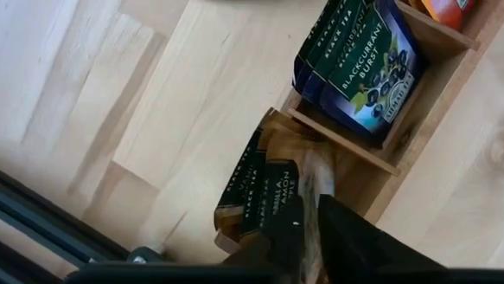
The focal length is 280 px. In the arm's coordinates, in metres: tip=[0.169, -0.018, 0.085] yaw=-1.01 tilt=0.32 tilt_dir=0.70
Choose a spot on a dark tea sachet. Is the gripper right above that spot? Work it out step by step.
Dark tea sachet: at (272, 192)
Going straight down, the gripper lands at: (296, 180)
Gap right in the image ≈ -0.013 m
Gap up in the image ≈ 0.002 m
Image right, in the arm's axes = (cos(yaw), sin(yaw)) = (cos(-1.01), sin(-1.01)) = (0.532, -0.847)
Image up, in the arm's axes = (-sin(yaw), cos(yaw)) = (0.847, 0.532)
Move = gap right × image right + gap up × image up = -0.013 × (0.532, -0.847) + 0.002 × (0.847, 0.532) = (-0.005, 0.012) m
New position = tip + move = (0.169, -0.018) + (-0.005, 0.012) = (0.164, -0.006) m
Distance to move = √((-0.005)² + 0.012²) = 0.013 m
Lined up (within 0.02 m)? 0.013 < 0.02, so yes
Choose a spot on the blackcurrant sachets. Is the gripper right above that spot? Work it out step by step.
Blackcurrant sachets: at (368, 70)
Going straight down, the gripper lands at: (296, 180)
Gap right in the image ≈ 0.039 m
Gap up in the image ≈ 0.065 m
Image right, in the arm's axes = (cos(yaw), sin(yaw)) = (cos(-1.01), sin(-1.01)) = (0.532, -0.847)
Image up, in the arm's axes = (-sin(yaw), cos(yaw)) = (0.847, 0.532)
Move = gap right × image right + gap up × image up = 0.039 × (0.532, -0.847) + 0.065 × (0.847, 0.532) = (0.076, 0.002) m
New position = tip + move = (0.169, -0.018) + (0.076, 0.002) = (0.245, -0.016) m
Distance to move = √(0.076² + 0.002²) = 0.076 m
Lined up (within 0.02 m)? 0.076 ≥ 0.02, so no
